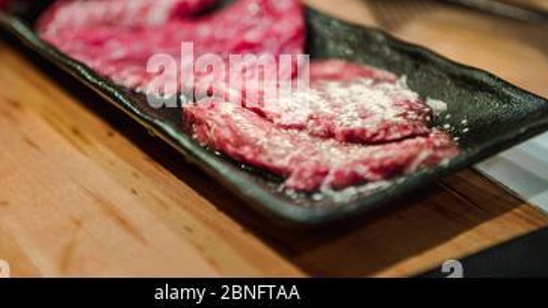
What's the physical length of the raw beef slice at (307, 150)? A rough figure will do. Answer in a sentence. In the real world, the longest dimension of the raw beef slice at (307, 150) is about 90 mm.
